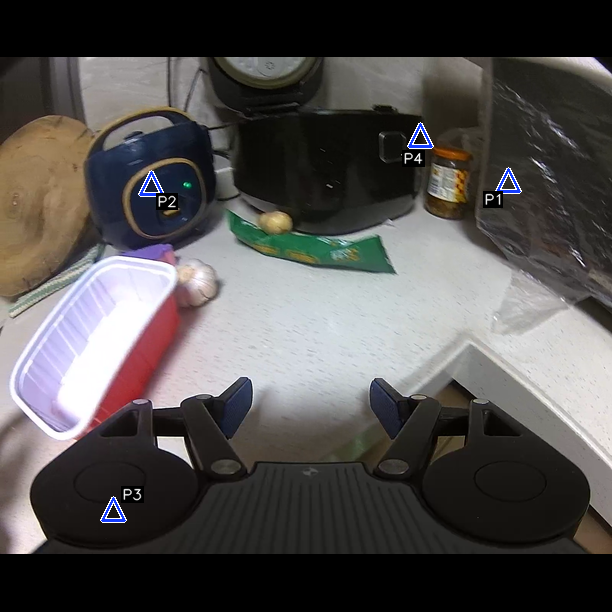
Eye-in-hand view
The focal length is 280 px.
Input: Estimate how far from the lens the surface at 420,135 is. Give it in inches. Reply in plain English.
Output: The surface at 420,135 is at a depth of 13.0 inches.
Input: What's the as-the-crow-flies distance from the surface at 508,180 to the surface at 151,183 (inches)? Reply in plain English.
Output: Between the surface at 508,180 and the surface at 151,183, the distance is 17.0 inches.
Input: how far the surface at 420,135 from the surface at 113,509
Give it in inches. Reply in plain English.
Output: In the real scene, the surface at 420,135 and the surface at 113,509 are separated by 18.1 inches, point to point.
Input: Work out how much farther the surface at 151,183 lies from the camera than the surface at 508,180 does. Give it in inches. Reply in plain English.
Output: The distance from the camera to the surface at 151,183 exceeds that to the surface at 508,180 by 2.0 inches.
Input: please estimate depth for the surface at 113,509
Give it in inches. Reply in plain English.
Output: The surface at 113,509 lies at roughly 1.4 inches from the camera.
